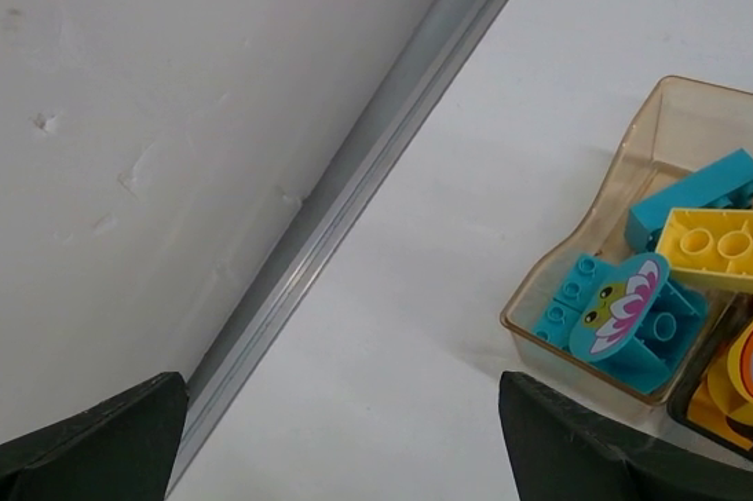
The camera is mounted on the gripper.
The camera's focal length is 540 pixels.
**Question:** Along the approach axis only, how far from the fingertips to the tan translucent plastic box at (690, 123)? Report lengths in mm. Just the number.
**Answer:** 184

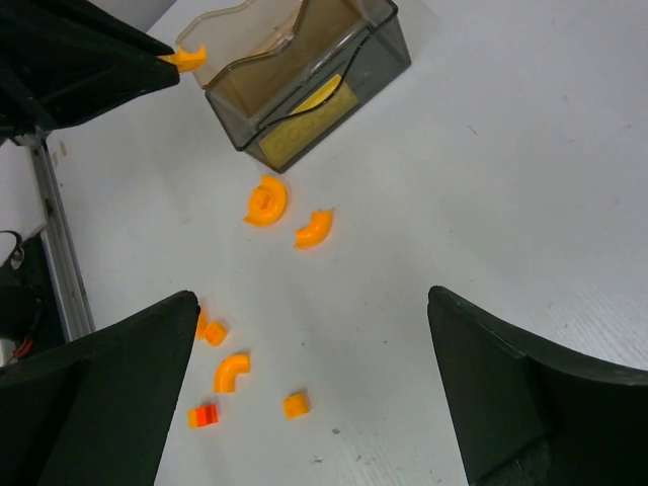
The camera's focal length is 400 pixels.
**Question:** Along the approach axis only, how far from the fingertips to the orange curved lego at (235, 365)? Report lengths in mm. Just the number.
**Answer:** 62

